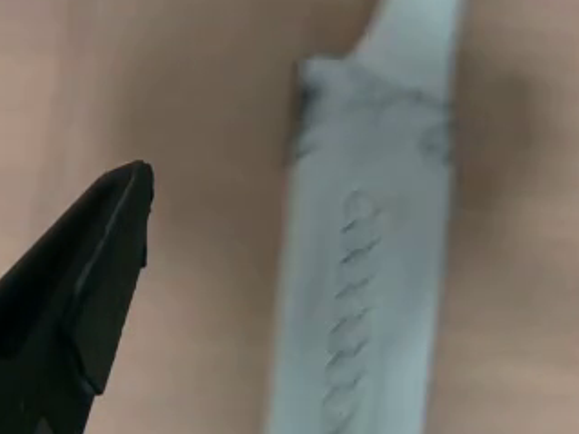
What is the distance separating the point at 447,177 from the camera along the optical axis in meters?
0.174

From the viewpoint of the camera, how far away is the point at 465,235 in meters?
0.176

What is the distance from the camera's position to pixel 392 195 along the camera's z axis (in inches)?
6.67

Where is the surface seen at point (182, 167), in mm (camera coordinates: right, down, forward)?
(-31, -15, 178)

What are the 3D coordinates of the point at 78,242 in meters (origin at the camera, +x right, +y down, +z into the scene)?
(-0.034, 0.004, 0.100)

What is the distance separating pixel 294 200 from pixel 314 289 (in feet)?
0.085

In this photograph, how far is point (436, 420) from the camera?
17.2cm

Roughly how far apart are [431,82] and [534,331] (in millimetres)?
80

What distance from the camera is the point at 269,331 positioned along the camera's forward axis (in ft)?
0.570

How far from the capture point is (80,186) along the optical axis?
0.177 meters

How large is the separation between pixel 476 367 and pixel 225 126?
103 millimetres

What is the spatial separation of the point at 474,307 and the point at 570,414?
0.140ft

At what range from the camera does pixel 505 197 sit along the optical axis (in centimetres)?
17.7

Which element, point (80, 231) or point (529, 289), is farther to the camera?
point (529, 289)

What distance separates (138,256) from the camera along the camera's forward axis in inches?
4.80

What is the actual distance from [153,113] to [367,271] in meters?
0.078

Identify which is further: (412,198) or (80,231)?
(412,198)

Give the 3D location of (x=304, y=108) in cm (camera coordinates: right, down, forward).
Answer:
(0.5, -3.2, 17.4)

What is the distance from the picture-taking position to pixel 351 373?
0.541 ft
